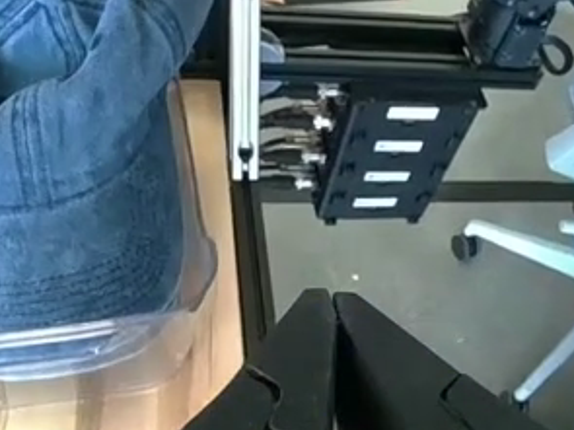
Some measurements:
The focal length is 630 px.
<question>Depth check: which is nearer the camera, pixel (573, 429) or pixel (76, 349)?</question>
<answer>Pixel (76, 349)</answer>
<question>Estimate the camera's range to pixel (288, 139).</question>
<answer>Roughly 0.611 m</answer>
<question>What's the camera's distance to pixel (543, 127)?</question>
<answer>Roughly 1.934 m</answer>
